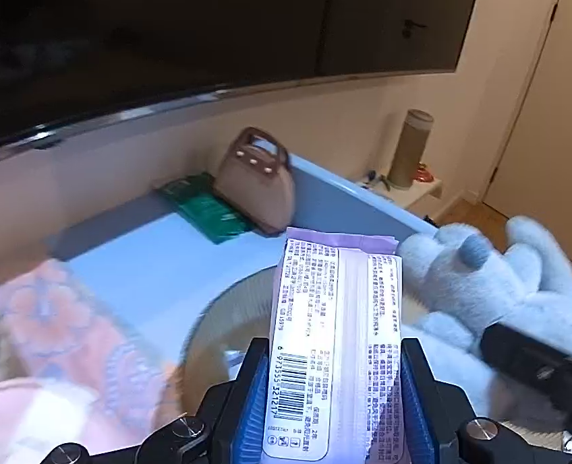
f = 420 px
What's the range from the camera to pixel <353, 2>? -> 18.3 inches
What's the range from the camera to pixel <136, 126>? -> 17.8 inches
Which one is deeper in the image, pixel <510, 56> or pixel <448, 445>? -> pixel <510, 56>
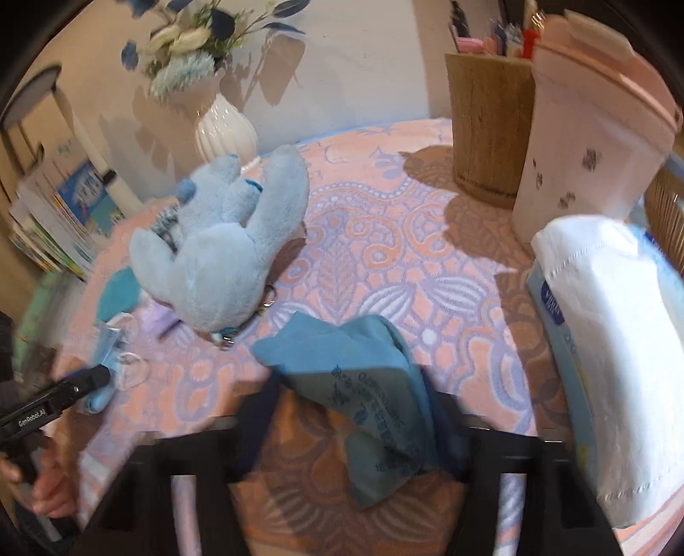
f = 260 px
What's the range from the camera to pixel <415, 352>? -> 5.0 inches
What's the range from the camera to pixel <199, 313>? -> 5.4 inches
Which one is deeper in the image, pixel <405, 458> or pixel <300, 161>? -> pixel <300, 161>
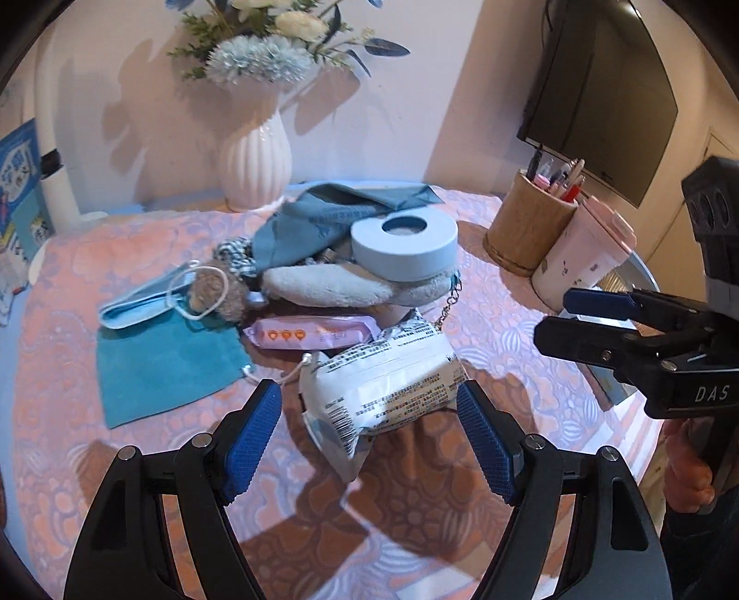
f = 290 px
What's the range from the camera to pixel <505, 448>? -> 2.7 inches
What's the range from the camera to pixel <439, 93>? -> 14.4 inches
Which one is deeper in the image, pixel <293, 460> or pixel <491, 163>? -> pixel <491, 163>
